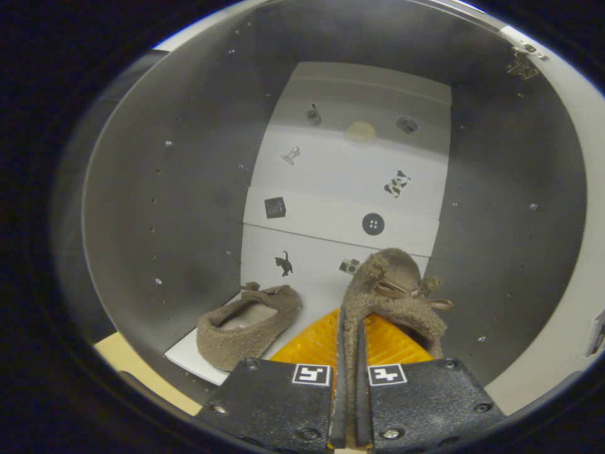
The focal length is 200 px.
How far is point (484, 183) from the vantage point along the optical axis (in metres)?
0.168

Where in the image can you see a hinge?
[524, 63]

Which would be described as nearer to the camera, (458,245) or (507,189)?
(507,189)

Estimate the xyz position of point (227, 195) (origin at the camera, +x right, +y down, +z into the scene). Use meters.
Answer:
(-0.119, -0.054, 0.297)

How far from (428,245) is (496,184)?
18.4 centimetres

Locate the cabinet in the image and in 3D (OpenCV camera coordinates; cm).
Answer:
[178, 189], at (-14.5, -4.7, 19.5)

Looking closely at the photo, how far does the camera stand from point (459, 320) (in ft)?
0.531

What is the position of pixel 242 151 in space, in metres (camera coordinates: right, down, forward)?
(-0.103, -0.138, 0.298)

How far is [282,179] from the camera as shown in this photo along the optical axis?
0.344 meters

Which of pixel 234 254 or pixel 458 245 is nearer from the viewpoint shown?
pixel 458 245

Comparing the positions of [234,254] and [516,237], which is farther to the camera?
[234,254]

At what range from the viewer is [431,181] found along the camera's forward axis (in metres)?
0.292

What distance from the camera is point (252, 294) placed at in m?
0.255

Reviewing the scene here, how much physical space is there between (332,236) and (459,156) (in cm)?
26.9

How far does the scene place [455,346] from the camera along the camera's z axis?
0.478ft

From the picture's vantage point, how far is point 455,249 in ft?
0.729

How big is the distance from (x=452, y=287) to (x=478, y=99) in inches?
13.33

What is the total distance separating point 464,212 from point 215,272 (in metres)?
0.387

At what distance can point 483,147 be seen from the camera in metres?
0.168
